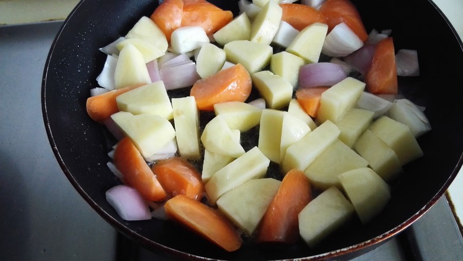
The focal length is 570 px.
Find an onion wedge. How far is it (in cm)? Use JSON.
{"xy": [128, 203], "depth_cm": 35.1}
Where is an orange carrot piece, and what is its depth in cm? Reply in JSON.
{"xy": [203, 221], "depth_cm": 33.4}
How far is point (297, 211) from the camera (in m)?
0.340
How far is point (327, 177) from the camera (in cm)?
35.4
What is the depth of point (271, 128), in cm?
37.5
